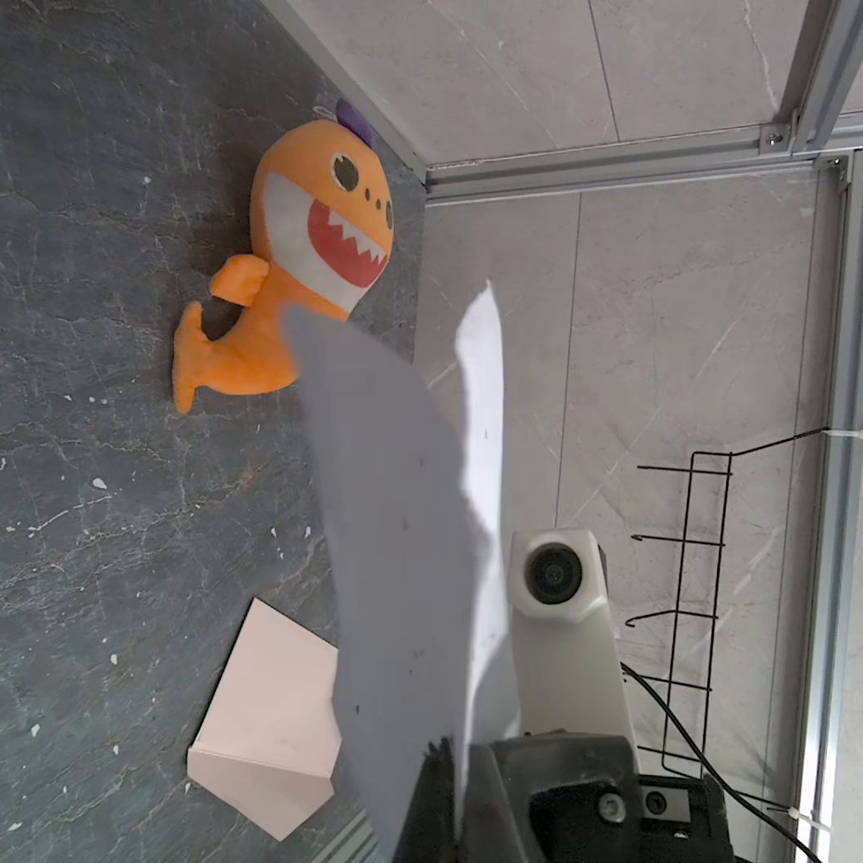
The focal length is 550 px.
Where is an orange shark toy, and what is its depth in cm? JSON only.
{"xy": [323, 194], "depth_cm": 38.4}
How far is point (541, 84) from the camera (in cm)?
54.9
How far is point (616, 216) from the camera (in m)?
0.677
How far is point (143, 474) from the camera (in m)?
0.357
